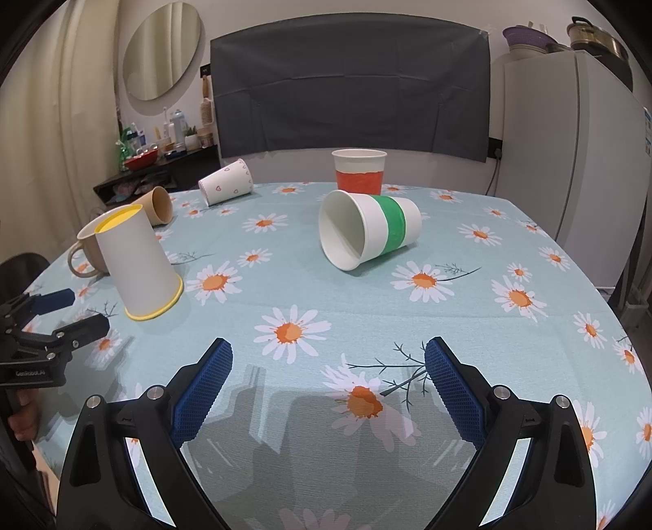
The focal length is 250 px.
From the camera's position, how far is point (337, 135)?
2.885 ft

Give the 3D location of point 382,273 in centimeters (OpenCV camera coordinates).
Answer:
(5.5, 0.2, 23.6)

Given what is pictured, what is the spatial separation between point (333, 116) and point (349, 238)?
0.797 meters

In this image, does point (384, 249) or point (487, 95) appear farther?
point (487, 95)

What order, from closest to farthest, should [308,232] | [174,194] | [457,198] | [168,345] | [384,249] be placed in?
[168,345] → [384,249] → [308,232] → [457,198] → [174,194]

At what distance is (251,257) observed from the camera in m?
0.267

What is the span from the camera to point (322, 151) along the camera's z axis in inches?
36.63

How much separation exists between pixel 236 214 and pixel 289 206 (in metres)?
0.086

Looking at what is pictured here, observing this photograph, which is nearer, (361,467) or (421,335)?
(361,467)

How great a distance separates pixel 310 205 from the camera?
15.38 inches

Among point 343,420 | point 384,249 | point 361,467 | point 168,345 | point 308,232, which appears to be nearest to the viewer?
point 361,467

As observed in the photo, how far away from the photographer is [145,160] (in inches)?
31.40

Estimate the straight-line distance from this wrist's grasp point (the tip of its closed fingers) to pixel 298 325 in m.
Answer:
0.060

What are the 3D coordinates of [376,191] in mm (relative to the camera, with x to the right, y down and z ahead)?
(67, -103, 309)

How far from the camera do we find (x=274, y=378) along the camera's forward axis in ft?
0.484

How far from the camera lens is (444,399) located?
0.268 feet

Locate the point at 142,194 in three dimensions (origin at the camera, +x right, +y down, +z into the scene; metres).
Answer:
(-0.803, -0.340, 0.854)

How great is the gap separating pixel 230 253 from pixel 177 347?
0.137 meters

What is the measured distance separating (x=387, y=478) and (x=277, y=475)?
0.056 meters

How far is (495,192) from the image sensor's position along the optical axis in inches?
33.68

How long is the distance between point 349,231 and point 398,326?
0.127 metres

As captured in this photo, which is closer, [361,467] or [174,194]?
[361,467]

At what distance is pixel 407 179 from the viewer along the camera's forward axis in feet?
3.069

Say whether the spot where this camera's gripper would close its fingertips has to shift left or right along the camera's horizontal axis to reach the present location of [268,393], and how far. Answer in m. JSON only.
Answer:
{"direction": "left", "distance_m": 0.035}

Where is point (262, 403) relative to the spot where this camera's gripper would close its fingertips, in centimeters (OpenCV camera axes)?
(-3.8, 4.2, 0.3)

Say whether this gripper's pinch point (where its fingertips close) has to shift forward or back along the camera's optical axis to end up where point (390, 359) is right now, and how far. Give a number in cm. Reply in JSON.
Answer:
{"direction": "forward", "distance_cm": 2.7}

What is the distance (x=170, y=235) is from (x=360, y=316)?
12.28 inches
